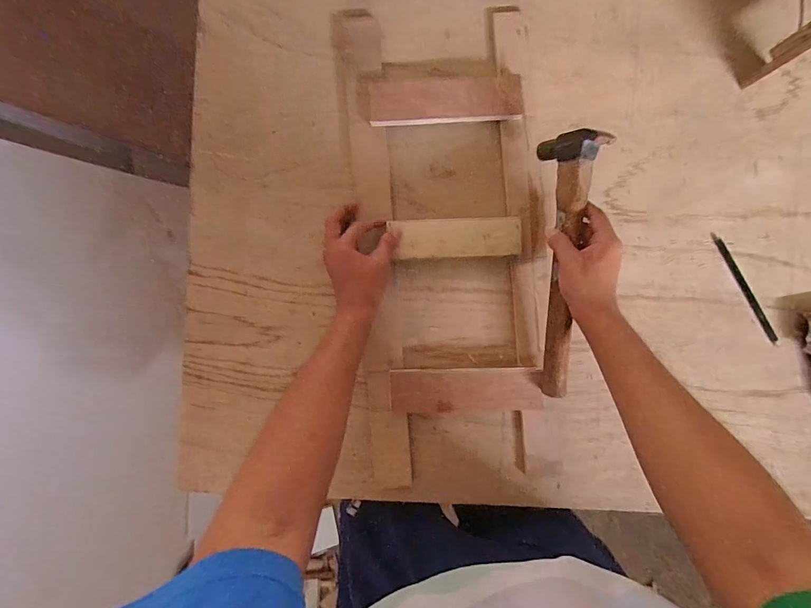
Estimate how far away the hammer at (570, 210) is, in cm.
47.9
